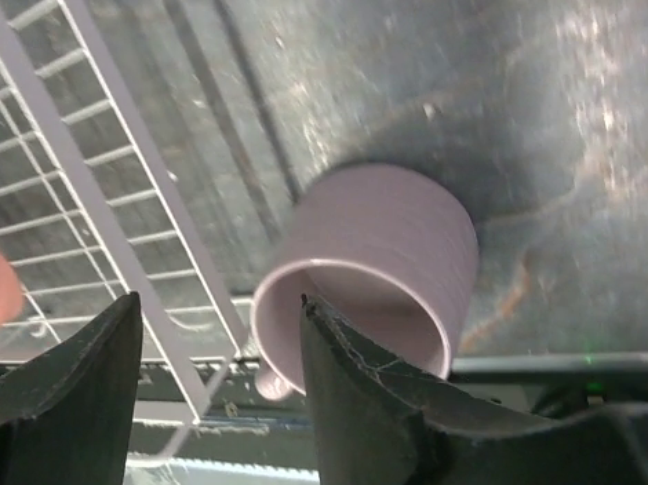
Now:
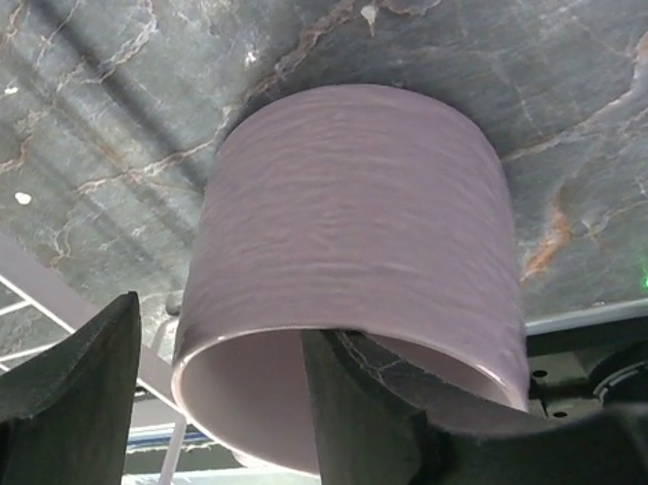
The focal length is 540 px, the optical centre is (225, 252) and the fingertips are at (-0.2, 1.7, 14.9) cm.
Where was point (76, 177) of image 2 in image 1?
[213, 169]
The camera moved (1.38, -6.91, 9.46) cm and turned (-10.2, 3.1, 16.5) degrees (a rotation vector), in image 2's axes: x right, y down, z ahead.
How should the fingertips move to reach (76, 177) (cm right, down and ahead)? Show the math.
Same point in image 1: (213, 169)
Lens distortion: small
Without the rotation = (213, 169) rotated by (10.2, -3.1, -16.5) degrees = (144, 79)
Shift in y = 79 - 177 = -98 px
Pixels from centre = 79 - 252 = -173 px
Depth = (focal length * move down - pixels from centre * move ahead) / shift = (540 * (-6.91) - (-173) * 9.46) / (-98) = (-3731.4 - (-1636.58)) / (-98) = -2094.82 / (-98) = 21.4 cm
Right of the camera = (x - centre x) * depth / focal length = (76 - 225) * 21.4 / 540 = -5.9 cm
Down from the camera = (y - centre y) * depth / focal length = (177 - 252) * 21.4 / 540 = -3.0 cm
Offset = (right, down, depth) - fingertips = (-5.9, -3.0, 21.4) - (-0.2, 1.7, 14.9) = (-5.7, -4.7, 6.5) cm
Is that point where the fingertips would close? no
